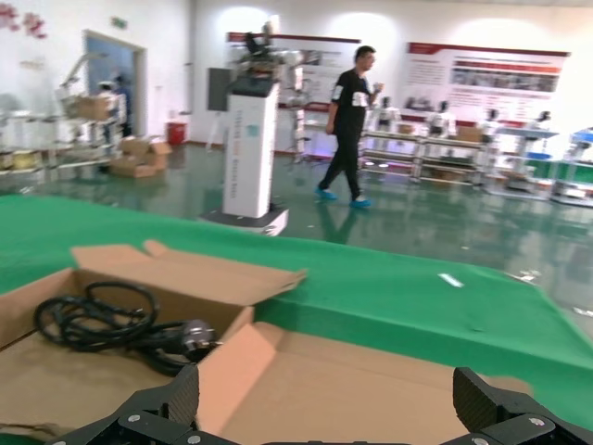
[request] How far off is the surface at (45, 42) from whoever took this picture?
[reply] About 4.447 m
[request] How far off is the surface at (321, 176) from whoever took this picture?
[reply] About 5.370 m
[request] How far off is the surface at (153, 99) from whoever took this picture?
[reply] About 6.082 m
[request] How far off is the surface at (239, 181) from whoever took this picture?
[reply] About 2.520 m
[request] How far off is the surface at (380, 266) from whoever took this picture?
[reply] About 0.694 m
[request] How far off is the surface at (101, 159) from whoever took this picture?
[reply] About 4.708 m
